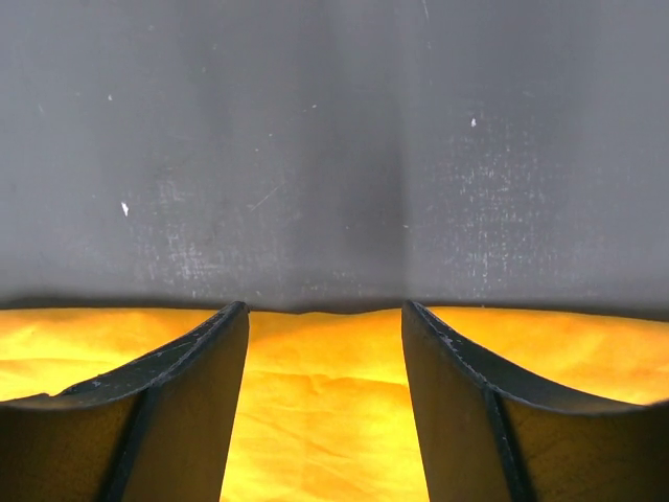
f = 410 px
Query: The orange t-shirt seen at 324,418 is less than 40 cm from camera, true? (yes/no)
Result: yes
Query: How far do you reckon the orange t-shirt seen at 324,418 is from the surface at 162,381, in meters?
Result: 0.150 m
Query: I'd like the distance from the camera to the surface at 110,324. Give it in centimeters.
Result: 20.5 cm
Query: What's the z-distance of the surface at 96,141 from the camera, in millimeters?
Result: 196 mm
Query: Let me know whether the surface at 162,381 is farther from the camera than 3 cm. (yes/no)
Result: yes
